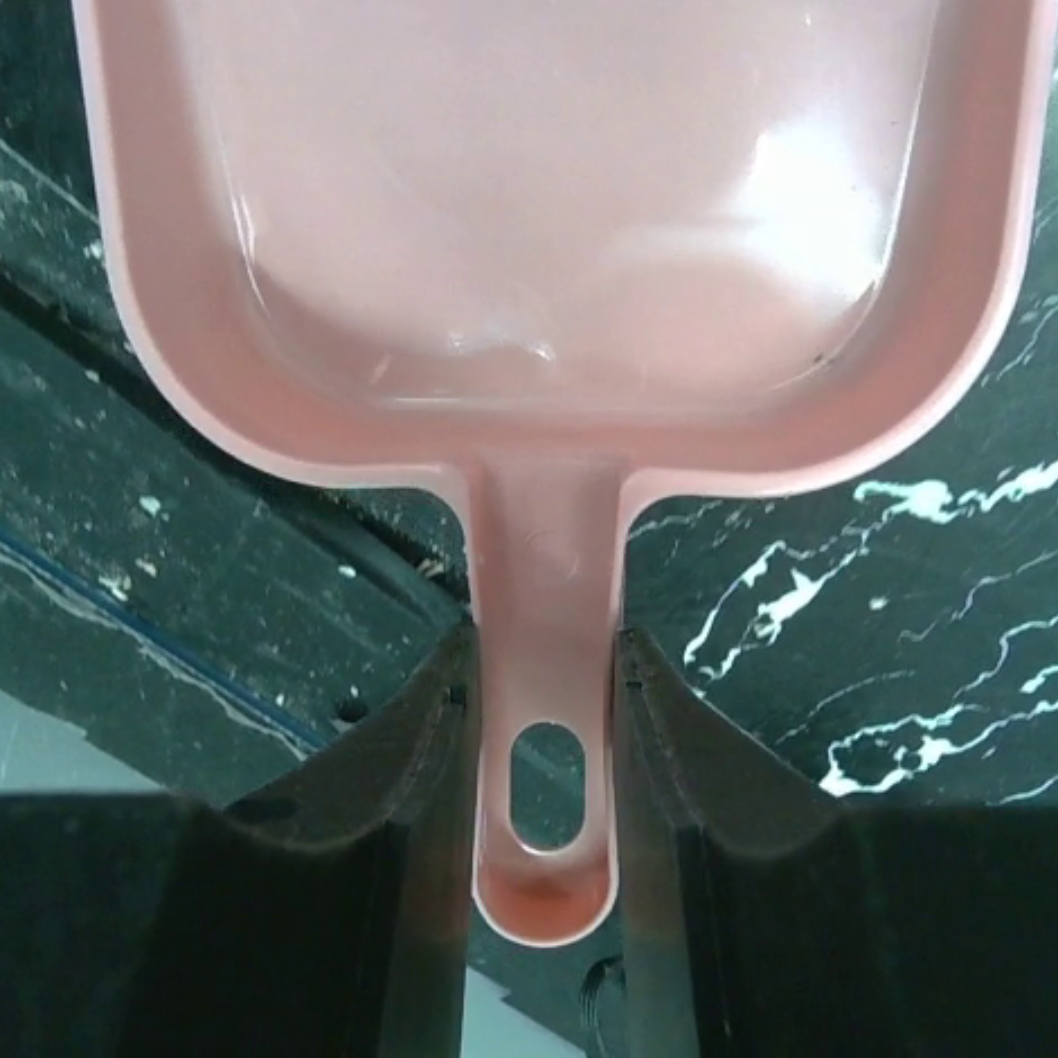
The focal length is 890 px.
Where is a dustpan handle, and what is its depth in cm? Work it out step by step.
Location: (545, 523)
Edges: (547, 458), (547, 944)
Apparent size = 944 - 458 = 486 px
Physical size ≈ 8.0 cm
Distance from the camera = focal length × physical size / apparent size = 890 × 8.0 / 486 = 14.7 cm
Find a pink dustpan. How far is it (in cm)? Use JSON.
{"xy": [550, 253], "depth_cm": 15.7}
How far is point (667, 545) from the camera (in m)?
0.21
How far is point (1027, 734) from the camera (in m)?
0.23
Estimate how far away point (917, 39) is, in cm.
14.1
